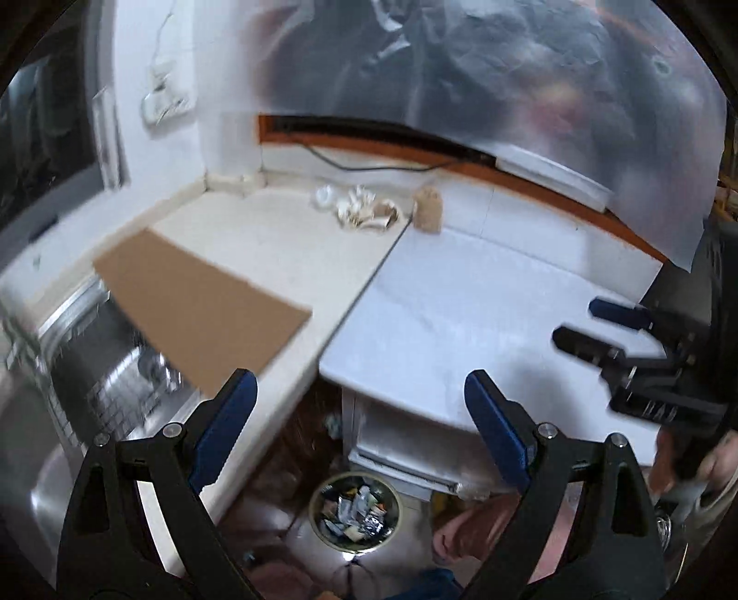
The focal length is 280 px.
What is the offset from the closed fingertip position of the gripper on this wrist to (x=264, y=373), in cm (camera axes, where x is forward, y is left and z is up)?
(15.4, 10.7, -5.2)

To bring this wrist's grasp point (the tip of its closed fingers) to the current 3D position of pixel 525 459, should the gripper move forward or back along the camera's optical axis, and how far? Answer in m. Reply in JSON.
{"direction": "back", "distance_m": 0.072}

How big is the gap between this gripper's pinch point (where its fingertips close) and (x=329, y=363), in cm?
18.3

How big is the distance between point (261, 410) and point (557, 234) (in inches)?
21.38

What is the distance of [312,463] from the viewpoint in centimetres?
55.6

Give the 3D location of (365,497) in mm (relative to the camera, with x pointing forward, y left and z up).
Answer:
(633, -6, -563)

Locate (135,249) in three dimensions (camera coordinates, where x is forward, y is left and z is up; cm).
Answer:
(42.8, 45.4, 8.4)

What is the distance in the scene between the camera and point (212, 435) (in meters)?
0.069

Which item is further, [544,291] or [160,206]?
[160,206]

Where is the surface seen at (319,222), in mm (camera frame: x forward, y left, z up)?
(511, 80, 129)

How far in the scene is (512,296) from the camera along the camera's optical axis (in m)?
0.405

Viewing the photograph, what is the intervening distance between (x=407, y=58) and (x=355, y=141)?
0.202 meters

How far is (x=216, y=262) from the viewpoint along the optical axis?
41.3cm

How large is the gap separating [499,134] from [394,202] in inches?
10.06

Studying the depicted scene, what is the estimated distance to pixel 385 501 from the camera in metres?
0.602

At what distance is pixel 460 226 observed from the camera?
0.518 m

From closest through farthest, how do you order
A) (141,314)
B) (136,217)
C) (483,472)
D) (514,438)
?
(514,438), (141,314), (483,472), (136,217)

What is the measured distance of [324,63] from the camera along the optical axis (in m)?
0.363

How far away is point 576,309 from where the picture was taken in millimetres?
393

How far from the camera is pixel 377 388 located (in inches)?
11.32

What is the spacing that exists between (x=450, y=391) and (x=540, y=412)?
120mm

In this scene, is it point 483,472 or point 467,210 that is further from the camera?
point 467,210

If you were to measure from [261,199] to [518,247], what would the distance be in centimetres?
54.5

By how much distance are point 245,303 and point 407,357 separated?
0.708 feet

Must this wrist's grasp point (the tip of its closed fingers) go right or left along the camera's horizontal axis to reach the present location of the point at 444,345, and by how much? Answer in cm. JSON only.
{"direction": "right", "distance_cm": 9.9}

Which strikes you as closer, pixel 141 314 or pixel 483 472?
pixel 141 314

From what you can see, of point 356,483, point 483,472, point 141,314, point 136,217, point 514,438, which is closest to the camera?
point 514,438
